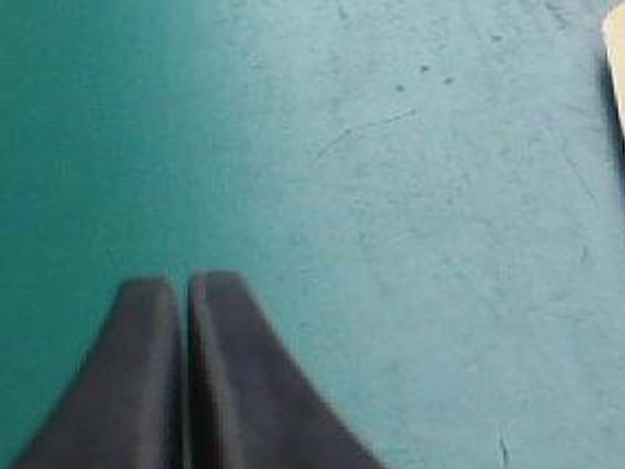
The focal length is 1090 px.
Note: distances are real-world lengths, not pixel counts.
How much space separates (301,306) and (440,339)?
4.1 cm

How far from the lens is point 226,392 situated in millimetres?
93

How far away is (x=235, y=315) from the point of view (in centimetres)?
10.8

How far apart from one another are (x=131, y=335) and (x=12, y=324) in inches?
9.88

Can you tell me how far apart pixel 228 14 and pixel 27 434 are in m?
0.192

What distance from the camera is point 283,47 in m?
0.416

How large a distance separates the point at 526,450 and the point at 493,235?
71mm

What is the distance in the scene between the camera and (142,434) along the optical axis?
0.087m

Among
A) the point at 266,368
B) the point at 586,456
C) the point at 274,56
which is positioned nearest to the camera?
the point at 266,368

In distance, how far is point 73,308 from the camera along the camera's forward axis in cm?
34.2

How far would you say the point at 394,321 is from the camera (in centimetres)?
33.1

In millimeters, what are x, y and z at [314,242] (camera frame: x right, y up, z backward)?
(1, -2, -352)

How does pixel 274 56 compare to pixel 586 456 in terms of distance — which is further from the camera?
pixel 274 56

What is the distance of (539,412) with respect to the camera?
30.9 cm

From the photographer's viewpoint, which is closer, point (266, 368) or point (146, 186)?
point (266, 368)

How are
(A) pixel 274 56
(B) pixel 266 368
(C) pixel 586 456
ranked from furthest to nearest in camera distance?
(A) pixel 274 56
(C) pixel 586 456
(B) pixel 266 368

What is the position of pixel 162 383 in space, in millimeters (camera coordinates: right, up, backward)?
(-13, -13, -94)

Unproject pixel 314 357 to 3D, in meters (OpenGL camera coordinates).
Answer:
(0.000, -0.035, -0.325)

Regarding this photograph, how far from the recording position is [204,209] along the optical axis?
365mm

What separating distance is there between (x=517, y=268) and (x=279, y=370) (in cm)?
25.0

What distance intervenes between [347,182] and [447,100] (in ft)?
0.167

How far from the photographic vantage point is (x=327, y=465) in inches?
3.28

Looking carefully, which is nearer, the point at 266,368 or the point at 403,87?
the point at 266,368
